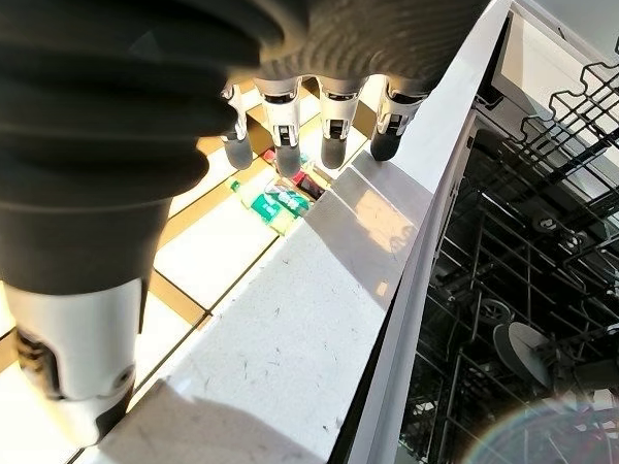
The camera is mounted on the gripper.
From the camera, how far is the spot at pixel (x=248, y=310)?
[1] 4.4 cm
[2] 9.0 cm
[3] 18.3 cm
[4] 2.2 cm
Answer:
2
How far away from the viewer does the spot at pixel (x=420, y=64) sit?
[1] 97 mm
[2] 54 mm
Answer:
1
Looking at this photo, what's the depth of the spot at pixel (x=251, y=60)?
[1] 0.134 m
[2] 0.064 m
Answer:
2
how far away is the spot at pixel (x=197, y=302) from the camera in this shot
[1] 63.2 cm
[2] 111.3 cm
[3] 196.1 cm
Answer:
1
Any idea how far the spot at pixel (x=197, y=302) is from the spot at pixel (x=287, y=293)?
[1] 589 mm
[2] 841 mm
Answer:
1
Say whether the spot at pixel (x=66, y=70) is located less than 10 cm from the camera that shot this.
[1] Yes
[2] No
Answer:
1
